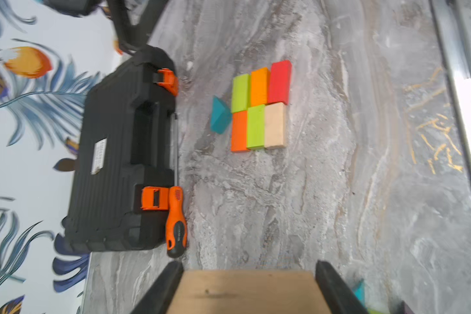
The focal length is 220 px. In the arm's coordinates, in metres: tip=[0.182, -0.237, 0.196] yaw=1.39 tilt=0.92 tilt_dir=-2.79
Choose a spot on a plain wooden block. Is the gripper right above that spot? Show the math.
Plain wooden block: at (247, 307)
Spot straight below the gripper: (251, 274)
Offset right in the picture: about 0.016 m
Offset up in the picture: about -0.002 m
Picture right, in the arm's axes = (cos(yaw), sin(yaw)) = (cos(1.39), sin(1.39)) = (0.180, 0.984)
Picture up, in the arm's axes = (-sin(yaw), cos(yaw)) = (-0.984, 0.180)
Move = offset right * picture right + offset up * picture up = 0.016 * (0.180, 0.984) + (-0.002) * (-0.984, 0.180) = (0.005, 0.015) m
Target = tip + move = (0.182, -0.237) + (0.005, 0.015) = (0.187, -0.222) m
Distance to move = sqrt(0.005^2 + 0.015^2) = 0.016 m
Lined up (within 0.02 m)? 0.016 < 0.02, so yes
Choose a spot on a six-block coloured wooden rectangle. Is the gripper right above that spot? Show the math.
Six-block coloured wooden rectangle: at (259, 109)
Spot straight below the gripper: (251, 274)
Offset right in the picture: about -0.094 m (measured in the arm's xy plane; from this camera angle, the point appears right of the landing spot)
Offset up in the picture: about 0.171 m
Picture right, in the arm's axes = (cos(yaw), sin(yaw)) = (cos(1.39), sin(1.39)) = (0.180, 0.984)
Picture up, in the arm's axes = (-sin(yaw), cos(yaw)) = (-0.984, 0.180)
Move = offset right * picture right + offset up * picture up = -0.094 * (0.180, 0.984) + 0.171 * (-0.984, 0.180) = (-0.185, -0.062) m
Target = tip + move = (0.182, -0.237) + (-0.185, -0.062) = (-0.003, -0.299) m
Distance to move = sqrt((-0.185)^2 + (-0.062)^2) = 0.195 m
Lined up (within 0.02 m)? 0.195 >= 0.02, so no
